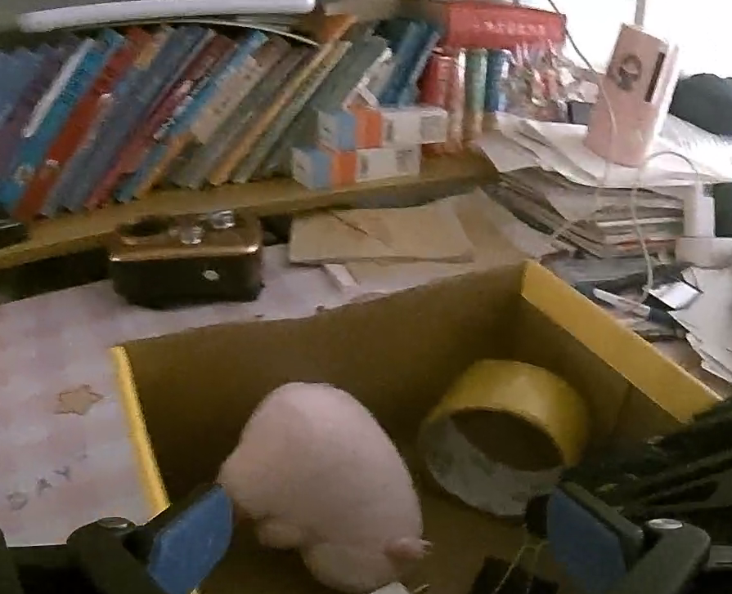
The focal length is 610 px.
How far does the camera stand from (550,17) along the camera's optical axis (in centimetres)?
80.8

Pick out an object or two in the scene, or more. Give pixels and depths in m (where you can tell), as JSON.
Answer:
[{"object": "brown box", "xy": [189, 262], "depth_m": 0.499}, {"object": "pink plush toy", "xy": [328, 483], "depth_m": 0.254}, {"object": "yellow tape roll", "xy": [508, 434]}, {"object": "black binder clip", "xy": [512, 589], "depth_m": 0.272}]

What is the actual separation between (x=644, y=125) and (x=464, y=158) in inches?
9.24

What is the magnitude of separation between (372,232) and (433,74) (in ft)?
0.802

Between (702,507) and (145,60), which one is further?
(145,60)

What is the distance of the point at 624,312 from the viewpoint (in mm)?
536

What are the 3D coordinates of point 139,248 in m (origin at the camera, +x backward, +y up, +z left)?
(-0.495, 0.043, 0.192)

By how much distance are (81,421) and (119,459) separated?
5.2cm

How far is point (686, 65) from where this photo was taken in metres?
1.243

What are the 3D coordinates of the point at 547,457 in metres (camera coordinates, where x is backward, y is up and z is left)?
(-0.341, -0.094, -0.107)

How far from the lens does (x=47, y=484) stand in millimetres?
332

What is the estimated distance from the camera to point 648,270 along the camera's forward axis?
0.579m

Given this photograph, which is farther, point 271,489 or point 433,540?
point 433,540

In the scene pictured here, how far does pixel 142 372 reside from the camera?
27.0cm

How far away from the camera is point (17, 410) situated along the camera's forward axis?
0.389 m

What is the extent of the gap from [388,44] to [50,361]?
1.694 feet

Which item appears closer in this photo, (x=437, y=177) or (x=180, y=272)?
(x=180, y=272)

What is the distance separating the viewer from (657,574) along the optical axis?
7.5 centimetres
